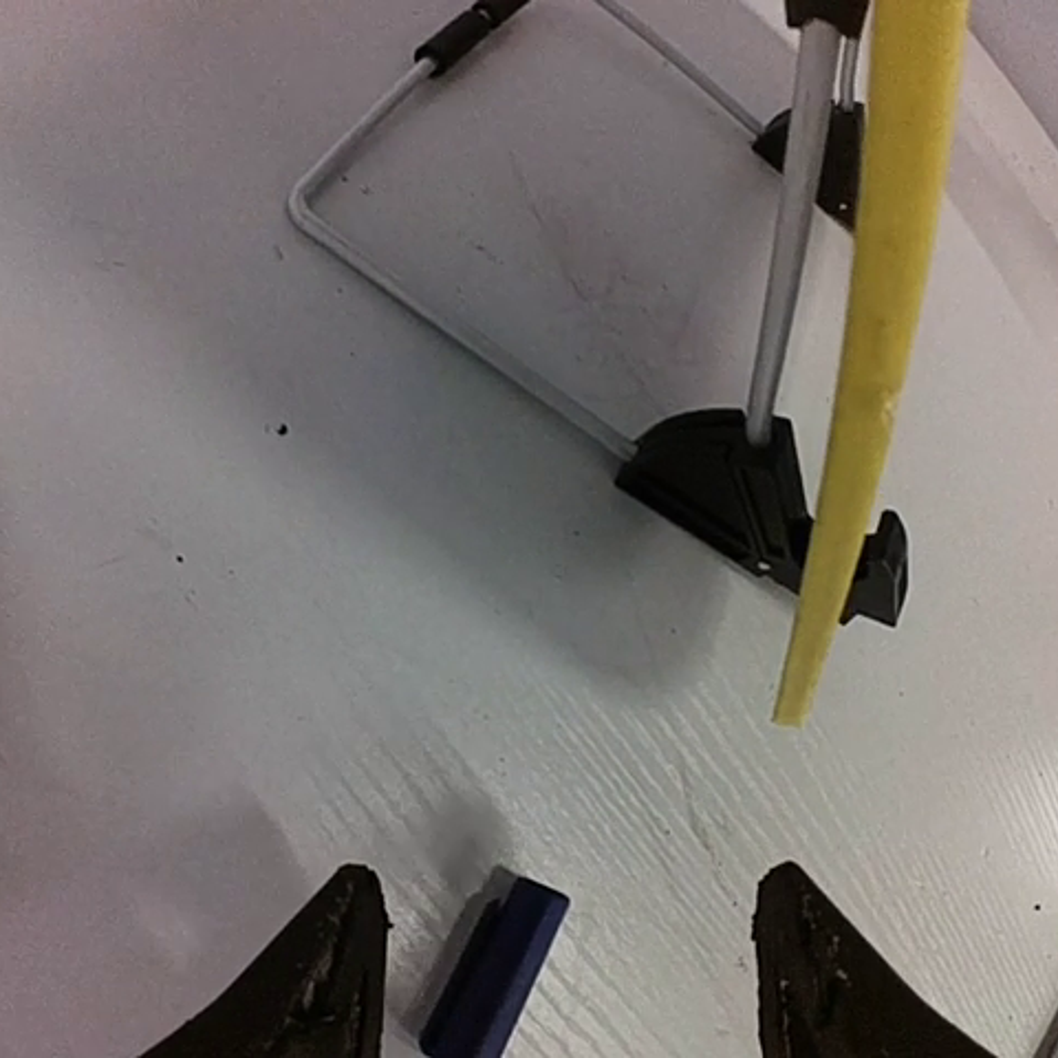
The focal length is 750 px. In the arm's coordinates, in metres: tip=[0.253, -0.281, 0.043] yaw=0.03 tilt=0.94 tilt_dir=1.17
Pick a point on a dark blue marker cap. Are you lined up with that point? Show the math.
Dark blue marker cap: pixel (492, 968)
Spot straight below the gripper: (468, 869)
Offset right in the picture ≈ 0.002 m
Offset up in the picture ≈ -0.018 m
Picture right, in the arm's axes = (cos(yaw), sin(yaw)) = (cos(0.03), sin(0.03)) = (1.000, 0.030)
Picture up, in the arm's axes = (-sin(yaw), cos(yaw)) = (-0.030, 1.000)
Move = offset right × picture right + offset up × picture up = 0.002 × (1.000, 0.030) + (-0.018) × (-0.030, 1.000) = (0.003, -0.018) m
New position = tip + move = (0.253, -0.281) + (0.003, -0.018) = (0.256, -0.299) m
Length of the move = √(0.003² + (-0.018)²) = 0.018 m
Lined up (within 0.02 m)? 0.018 < 0.02, so yes
